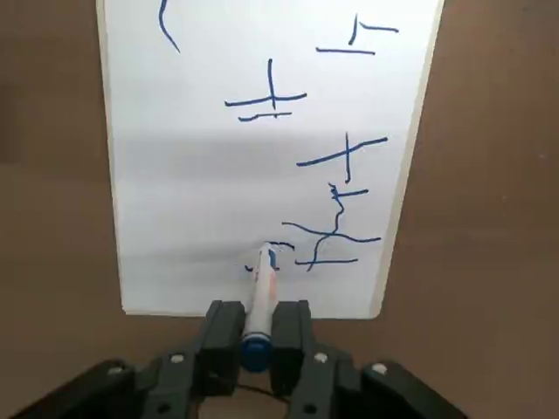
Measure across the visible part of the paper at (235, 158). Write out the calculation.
True size ≈ 22.0 cm
Opposite edges: (110, 158), (410, 158)
Apparent size = 410 - 110 = 300 px
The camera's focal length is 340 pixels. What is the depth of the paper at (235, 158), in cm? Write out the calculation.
Depth = focal length · true size / apparent size = 340 · 22.0 / 300 = 24.9 cm
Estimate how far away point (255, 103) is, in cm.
23.4
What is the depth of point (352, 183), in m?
0.259
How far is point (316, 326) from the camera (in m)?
0.302
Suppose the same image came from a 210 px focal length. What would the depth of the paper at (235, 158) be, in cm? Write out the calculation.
Depth = focal length · true size / apparent size = 210 · 22.0 / 300 = 15.4 cm
